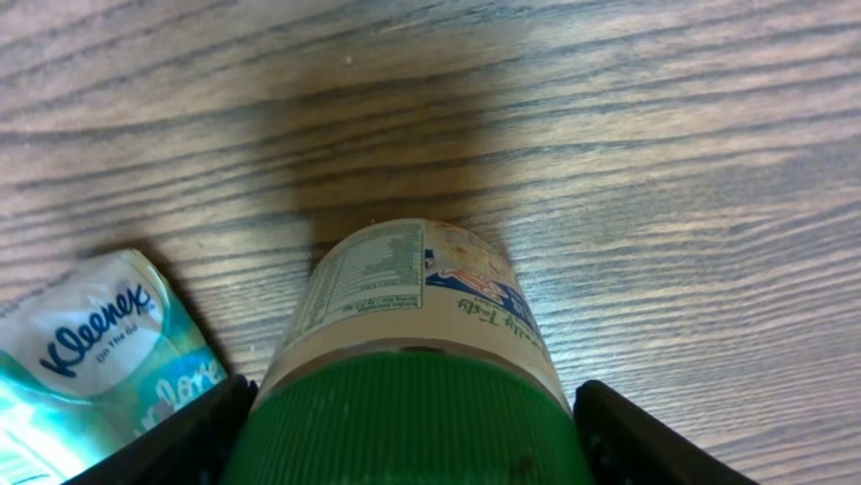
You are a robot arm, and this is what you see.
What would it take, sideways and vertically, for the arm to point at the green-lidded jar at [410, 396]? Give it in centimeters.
0.2 cm left and 2.4 cm up.
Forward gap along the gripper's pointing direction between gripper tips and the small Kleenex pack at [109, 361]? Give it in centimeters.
About 1.1 cm.
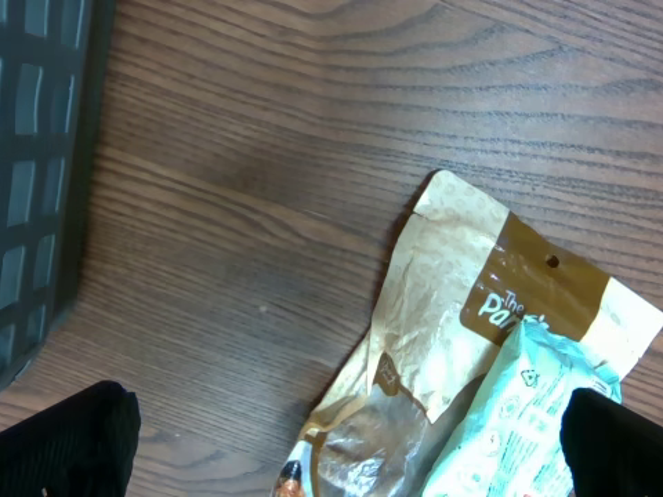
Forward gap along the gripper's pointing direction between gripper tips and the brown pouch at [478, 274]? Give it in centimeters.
About 12.3 cm.
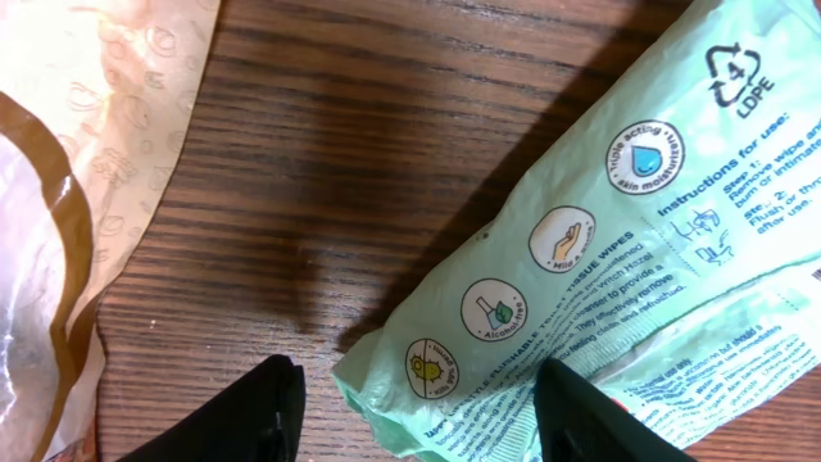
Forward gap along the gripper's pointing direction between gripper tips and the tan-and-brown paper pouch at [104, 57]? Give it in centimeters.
About 1.2 cm.
